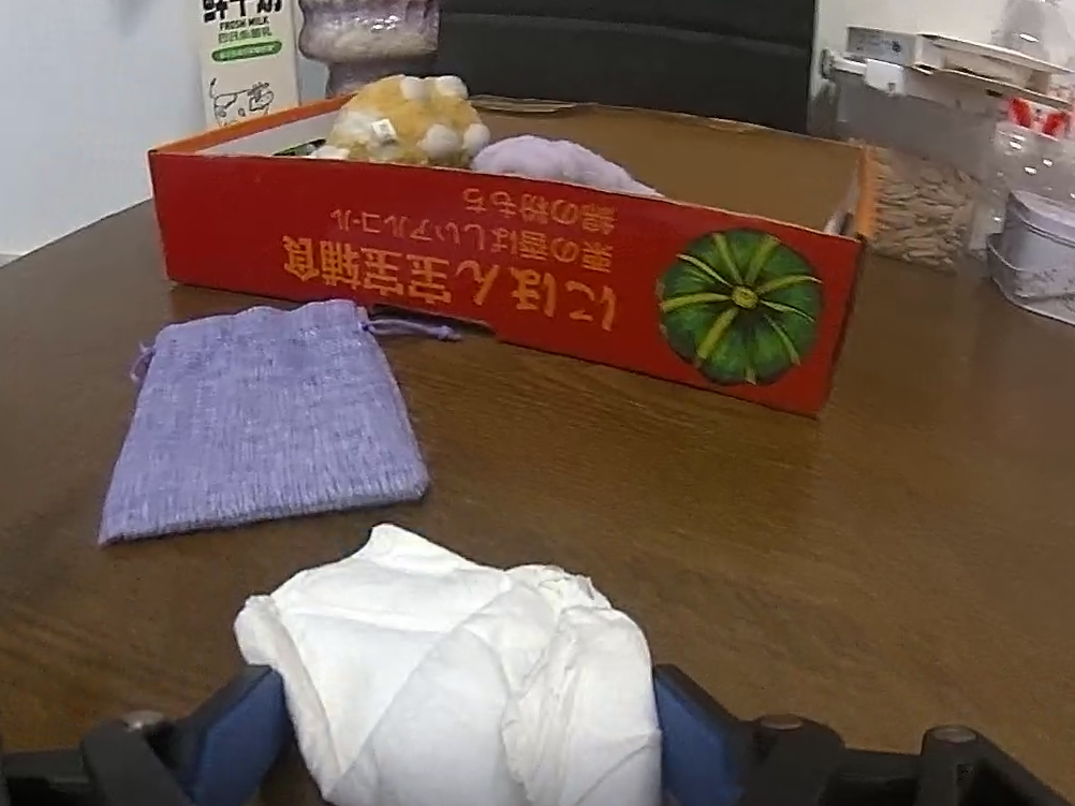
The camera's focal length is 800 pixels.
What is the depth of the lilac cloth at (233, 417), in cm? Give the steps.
Actual span ≈ 9.7 cm
Edges: (128, 432), (400, 394)
Span in pixels = √((400 - 128)² + (432 - 394)²) = 275 px
Distance = focal length · actual span / span in pixels = 800 · 9.7 / 275 = 28.2 cm
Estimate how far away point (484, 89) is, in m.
0.495
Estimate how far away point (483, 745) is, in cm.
12.1
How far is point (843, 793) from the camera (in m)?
0.082
